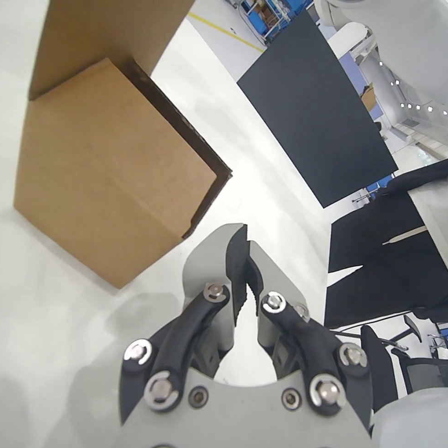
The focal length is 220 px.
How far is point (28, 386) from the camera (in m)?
0.096
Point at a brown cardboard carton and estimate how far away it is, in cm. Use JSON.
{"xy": [116, 177], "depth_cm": 8.9}
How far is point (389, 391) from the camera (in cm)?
105.1
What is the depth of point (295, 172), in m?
0.532
